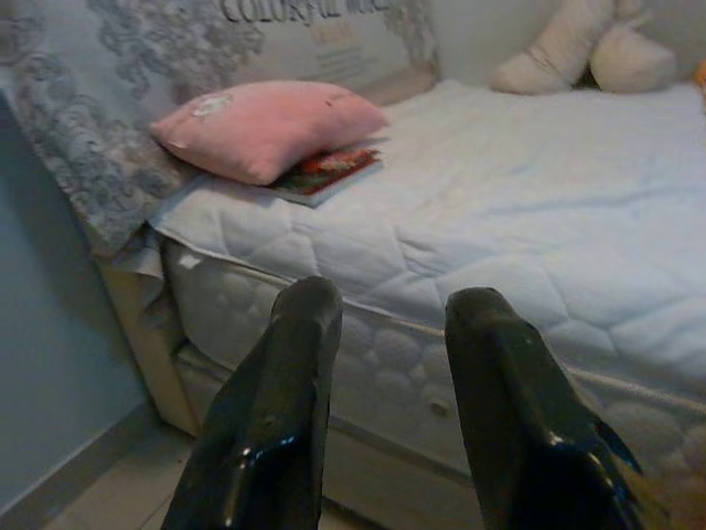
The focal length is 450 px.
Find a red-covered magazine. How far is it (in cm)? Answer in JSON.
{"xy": [328, 173], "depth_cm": 70.2}
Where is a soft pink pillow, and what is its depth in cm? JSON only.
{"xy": [264, 128], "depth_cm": 68.0}
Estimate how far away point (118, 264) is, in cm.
68.7
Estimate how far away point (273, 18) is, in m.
0.916
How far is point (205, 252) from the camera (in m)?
0.677
